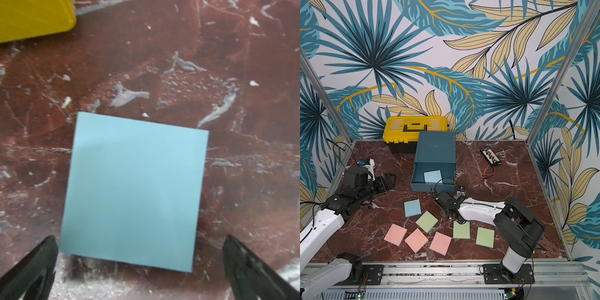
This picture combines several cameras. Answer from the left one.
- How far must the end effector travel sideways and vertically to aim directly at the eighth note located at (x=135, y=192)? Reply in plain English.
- 0.3 centimetres to the left and 2.1 centimetres up, roughly.
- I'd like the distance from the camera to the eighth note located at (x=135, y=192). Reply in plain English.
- It's roughly 9.9 centimetres from the lens.
